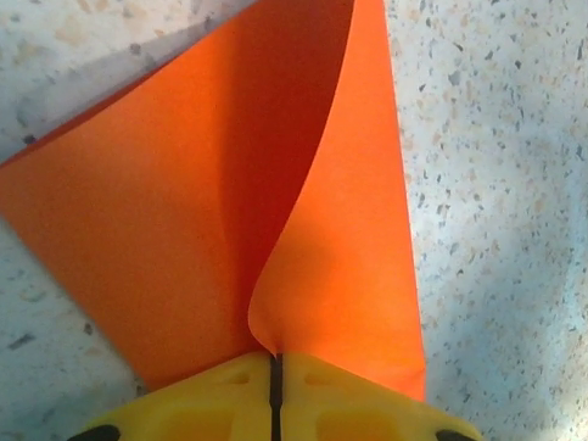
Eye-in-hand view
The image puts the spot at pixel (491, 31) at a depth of 11.9 cm.
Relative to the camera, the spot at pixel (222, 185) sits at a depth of 7.7 cm.
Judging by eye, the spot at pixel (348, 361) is 10.3 cm from the camera.
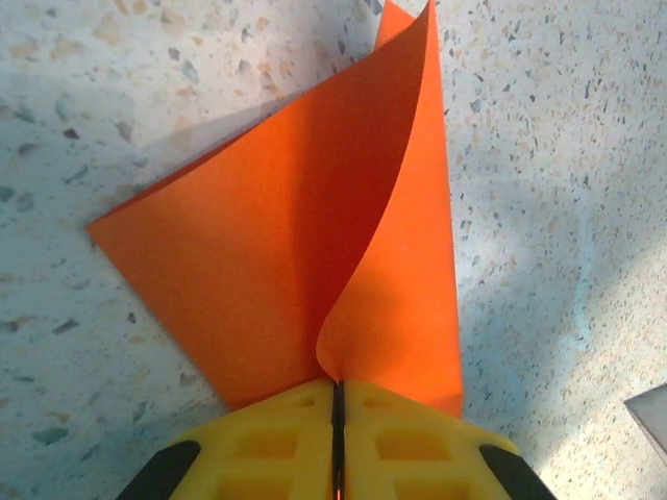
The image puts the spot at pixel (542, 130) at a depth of 12.8 cm.
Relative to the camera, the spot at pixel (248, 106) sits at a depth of 7.2 cm.
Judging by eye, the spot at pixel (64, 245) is 6.0 cm from the camera.
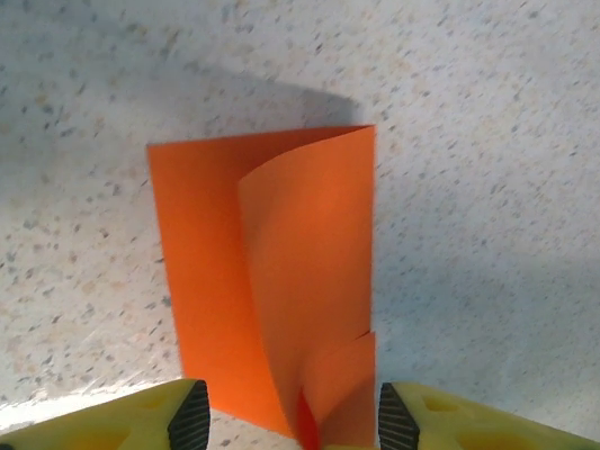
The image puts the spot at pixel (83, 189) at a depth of 13.8 cm.
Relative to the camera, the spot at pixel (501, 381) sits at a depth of 31.0 cm.
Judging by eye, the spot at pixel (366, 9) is 18.5 cm from the camera.
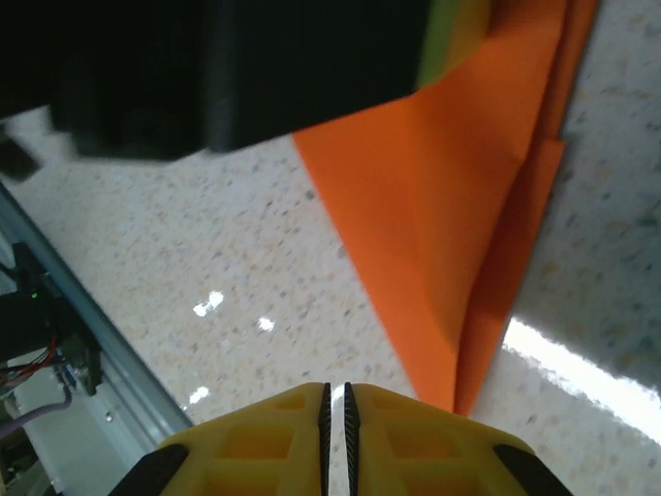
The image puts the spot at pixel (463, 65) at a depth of 9.9 cm.
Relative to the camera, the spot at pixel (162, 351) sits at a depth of 26.9 cm.
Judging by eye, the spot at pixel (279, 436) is 6.8 cm from the camera.
